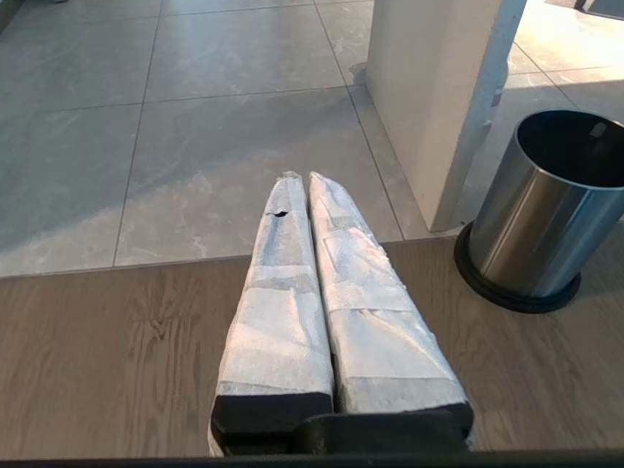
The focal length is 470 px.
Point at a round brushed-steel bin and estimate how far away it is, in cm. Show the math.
Pixel: (577, 165)
Endpoints: (487, 298), (606, 118)
Size in the image = √((606 - 487)² + (298 - 118)²) = 216 px
True size ≈ 36.2 cm
Distance = focal length · true size / size in the image = 470 · 36.2 / 216 = 78.8 cm
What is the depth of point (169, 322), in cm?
87.8
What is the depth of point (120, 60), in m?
1.588
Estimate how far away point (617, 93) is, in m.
1.334
